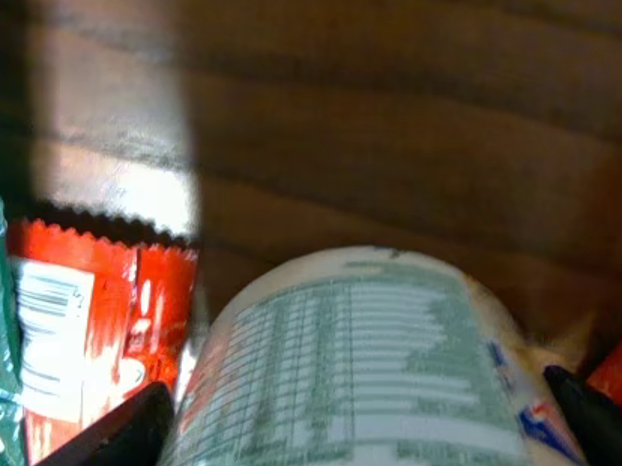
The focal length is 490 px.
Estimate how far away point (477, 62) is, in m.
0.079
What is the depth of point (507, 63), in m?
0.079
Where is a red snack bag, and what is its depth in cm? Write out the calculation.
Pixel: (102, 289)
Edges: (23, 343), (185, 327)
Span in pixels = sqrt((185 - 23)^2 + (343 - 327)^2) = 163 px
Physical span ≈ 3.1 cm
Depth = focal length * physical span / span in pixels = 490 * 3.1 / 163 = 9.3 cm
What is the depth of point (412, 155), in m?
0.086
